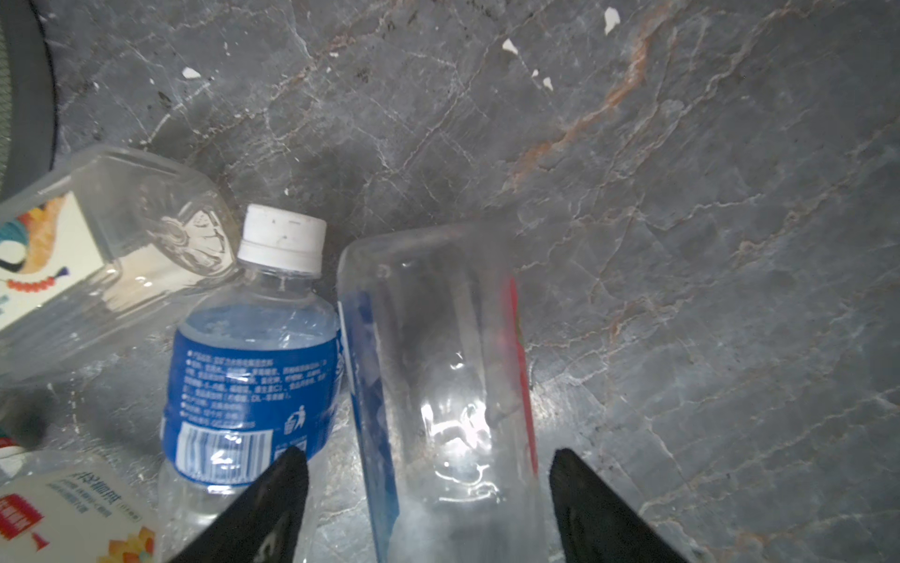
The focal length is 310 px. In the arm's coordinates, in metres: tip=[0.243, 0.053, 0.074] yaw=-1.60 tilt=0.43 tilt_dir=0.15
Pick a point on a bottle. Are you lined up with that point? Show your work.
Bottle: pixel (254, 374)
Going straight down, the gripper lands at: (438, 380)
Offset right in the image ≈ -0.058 m
Offset up in the image ≈ 0.022 m
Image right, in the arm's axes = (cos(yaw), sin(yaw)) = (cos(-1.60), sin(-1.60)) = (-0.029, -1.000)
Image up, in the arm's axes = (-sin(yaw), cos(yaw)) = (1.000, -0.029)
Move = offset right · image right + offset up · image up = -0.058 · (-0.029, -1.000) + 0.022 · (1.000, -0.029) = (0.024, 0.057) m
Target = tip + move = (0.243, 0.053) + (0.024, 0.057) = (0.267, 0.110) m
Length of the move = √(0.024² + 0.057²) = 0.062 m
Lined up (within 0.02 m)? 0.062 ≥ 0.02, so no
